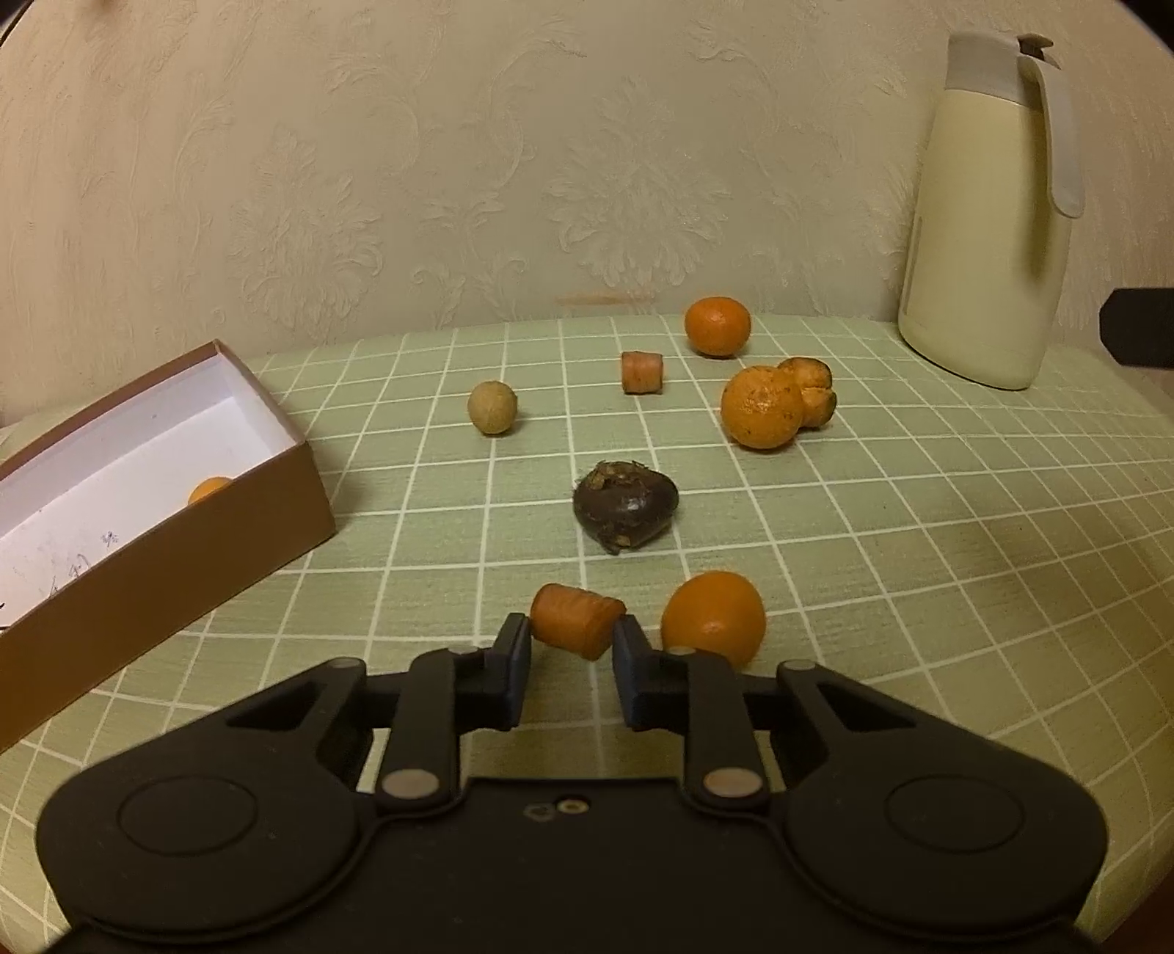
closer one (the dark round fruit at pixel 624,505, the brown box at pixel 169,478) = dark round fruit
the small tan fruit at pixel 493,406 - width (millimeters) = 24
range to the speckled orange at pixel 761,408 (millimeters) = 224
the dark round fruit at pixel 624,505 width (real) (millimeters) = 34
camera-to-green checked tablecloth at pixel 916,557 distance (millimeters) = 185
